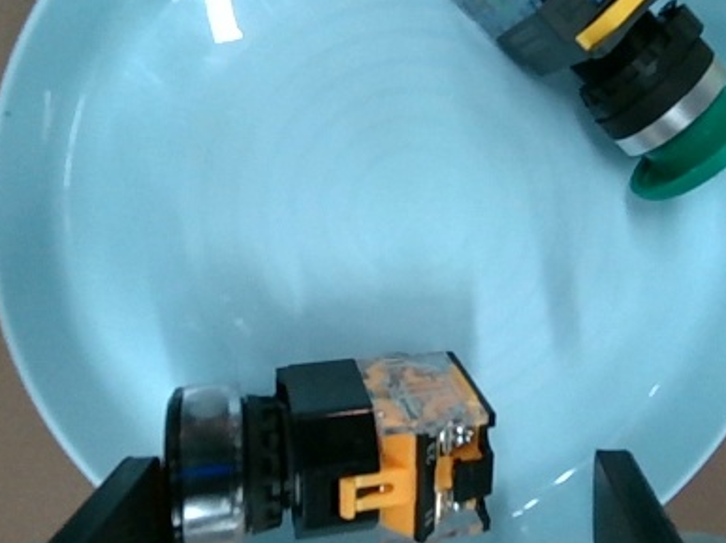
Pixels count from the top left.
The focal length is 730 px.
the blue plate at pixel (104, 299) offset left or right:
2.6 in to the left
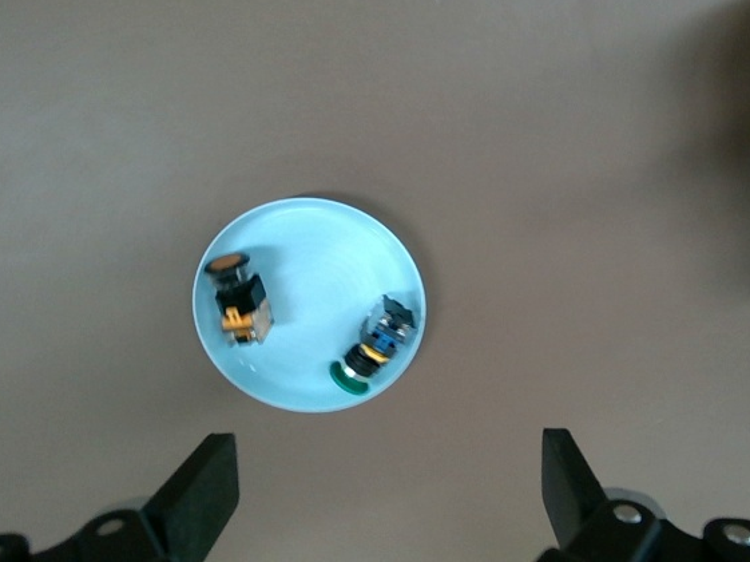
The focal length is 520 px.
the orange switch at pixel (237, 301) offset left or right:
5.2 in to the left
